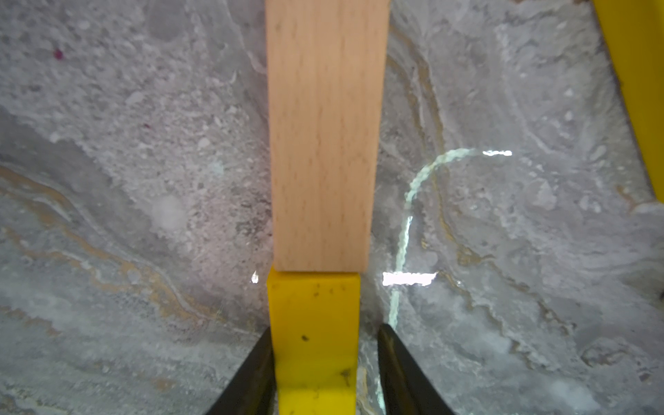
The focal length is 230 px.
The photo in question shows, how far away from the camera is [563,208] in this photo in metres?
0.09

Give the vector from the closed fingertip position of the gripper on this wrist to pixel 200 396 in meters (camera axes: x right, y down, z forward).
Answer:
(-0.058, 0.030, 0.008)

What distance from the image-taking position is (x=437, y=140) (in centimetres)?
7.7

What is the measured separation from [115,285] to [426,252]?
0.12m

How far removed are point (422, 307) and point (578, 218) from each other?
0.07 m

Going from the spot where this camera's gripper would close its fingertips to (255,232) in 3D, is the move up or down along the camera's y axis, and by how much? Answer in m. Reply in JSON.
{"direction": "up", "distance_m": 0.041}

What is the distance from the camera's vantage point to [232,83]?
0.07 metres

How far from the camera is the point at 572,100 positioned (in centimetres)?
7.6

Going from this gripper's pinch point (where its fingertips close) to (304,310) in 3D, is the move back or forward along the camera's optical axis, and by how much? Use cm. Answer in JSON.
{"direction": "back", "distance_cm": 1.9}

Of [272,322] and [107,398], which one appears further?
[107,398]

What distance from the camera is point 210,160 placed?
7.6 cm

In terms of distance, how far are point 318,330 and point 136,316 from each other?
7.4 centimetres

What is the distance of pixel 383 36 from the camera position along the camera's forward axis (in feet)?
0.18

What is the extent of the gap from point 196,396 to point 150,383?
2.0 cm

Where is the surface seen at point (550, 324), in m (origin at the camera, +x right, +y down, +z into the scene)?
(0.096, 0.049, 0.100)

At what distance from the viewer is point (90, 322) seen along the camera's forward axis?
0.09 m

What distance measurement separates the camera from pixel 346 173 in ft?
0.21

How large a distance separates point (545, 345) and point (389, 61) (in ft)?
0.43

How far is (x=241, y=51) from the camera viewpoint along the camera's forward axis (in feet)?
0.22

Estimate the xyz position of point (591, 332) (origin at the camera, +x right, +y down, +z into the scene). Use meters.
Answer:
(0.116, 0.053, 0.102)

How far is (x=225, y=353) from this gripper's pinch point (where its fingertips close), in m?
0.04

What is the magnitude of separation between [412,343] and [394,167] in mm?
72

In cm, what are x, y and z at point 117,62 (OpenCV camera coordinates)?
(-6.2, -3.9, 6.8)

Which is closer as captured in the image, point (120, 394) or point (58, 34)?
point (58, 34)

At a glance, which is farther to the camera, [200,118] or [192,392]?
[192,392]
